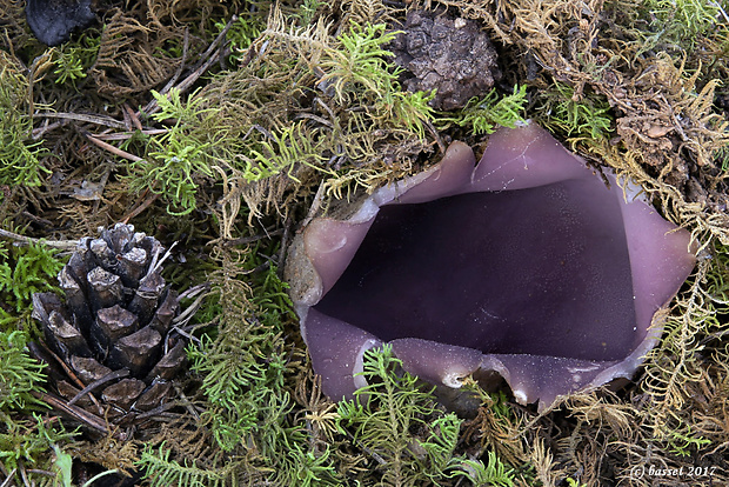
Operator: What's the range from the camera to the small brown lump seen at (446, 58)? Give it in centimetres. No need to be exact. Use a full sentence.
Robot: The small brown lump seen at (446, 58) has a depth from the camera of 18cm.
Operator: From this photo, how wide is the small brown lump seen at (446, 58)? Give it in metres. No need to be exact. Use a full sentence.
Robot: The breadth of the small brown lump seen at (446, 58) is about 0.02m.
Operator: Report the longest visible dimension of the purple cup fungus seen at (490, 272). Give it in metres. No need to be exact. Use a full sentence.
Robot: At its longest, the purple cup fungus seen at (490, 272) measures roughly 0.09m.
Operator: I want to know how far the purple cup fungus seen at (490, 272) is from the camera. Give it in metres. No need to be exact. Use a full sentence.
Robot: The range from the camera to the purple cup fungus seen at (490, 272) is 0.21m.
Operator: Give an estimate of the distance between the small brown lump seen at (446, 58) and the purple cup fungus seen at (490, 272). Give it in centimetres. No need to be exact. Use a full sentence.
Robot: In the real scene, the small brown lump seen at (446, 58) and the purple cup fungus seen at (490, 272) are separated by 5cm, point to point.
